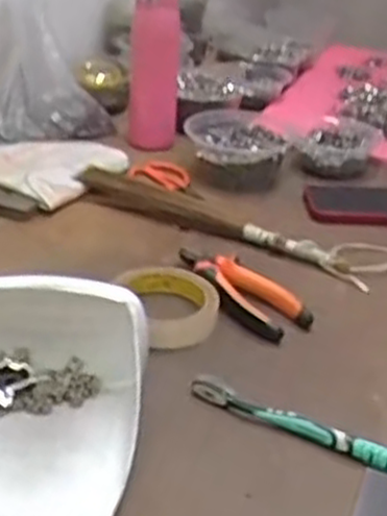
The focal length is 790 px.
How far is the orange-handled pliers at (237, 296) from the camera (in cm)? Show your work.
Edges: (179, 249), (309, 330)
Actual size parallel to the image plane ≈ 13.9 cm
Apparent size = √((309 - 179)² + (330 - 249)²) = 153 px
Depth = focal length × actual size / apparent size = 790 × 13.9 / 153 = 71.8 cm
